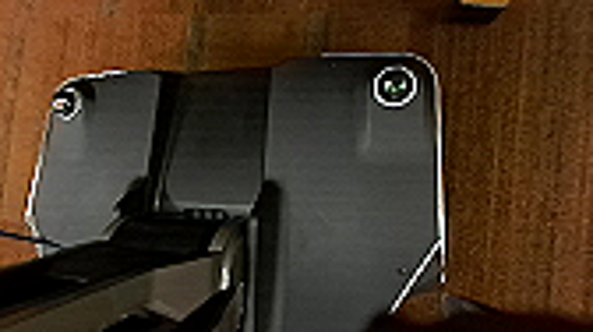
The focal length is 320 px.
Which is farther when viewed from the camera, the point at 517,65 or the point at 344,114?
the point at 517,65

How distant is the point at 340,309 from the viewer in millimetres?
388

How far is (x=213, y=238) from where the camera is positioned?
1.191 feet

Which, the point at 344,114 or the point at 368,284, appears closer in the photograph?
the point at 368,284

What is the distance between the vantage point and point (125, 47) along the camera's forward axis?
33.88 inches

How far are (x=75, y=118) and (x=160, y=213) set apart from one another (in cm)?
24.5

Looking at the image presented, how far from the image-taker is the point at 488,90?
0.634 metres

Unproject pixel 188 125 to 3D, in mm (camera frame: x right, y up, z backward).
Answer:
(-175, 67, -522)

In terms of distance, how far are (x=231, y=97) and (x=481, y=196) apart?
1.679 ft

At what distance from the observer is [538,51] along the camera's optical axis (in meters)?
0.617

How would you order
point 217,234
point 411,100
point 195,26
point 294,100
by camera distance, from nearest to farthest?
point 217,234, point 411,100, point 294,100, point 195,26

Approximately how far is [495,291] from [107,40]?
110.9cm

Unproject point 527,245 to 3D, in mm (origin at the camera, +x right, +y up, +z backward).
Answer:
(440, -151, -602)

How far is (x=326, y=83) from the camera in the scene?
43.7 cm

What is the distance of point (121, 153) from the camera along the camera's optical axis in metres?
0.505

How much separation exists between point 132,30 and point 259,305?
2.668 feet

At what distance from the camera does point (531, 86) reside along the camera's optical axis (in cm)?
61.6

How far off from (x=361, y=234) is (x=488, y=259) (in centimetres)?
37.9

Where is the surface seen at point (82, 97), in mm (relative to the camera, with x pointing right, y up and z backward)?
(-364, 118, -544)

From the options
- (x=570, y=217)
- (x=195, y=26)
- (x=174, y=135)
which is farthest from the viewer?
(x=195, y=26)

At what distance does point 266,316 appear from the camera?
40.1cm

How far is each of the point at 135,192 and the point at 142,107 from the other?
13.8 cm

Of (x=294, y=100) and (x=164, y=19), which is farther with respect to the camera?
(x=164, y=19)
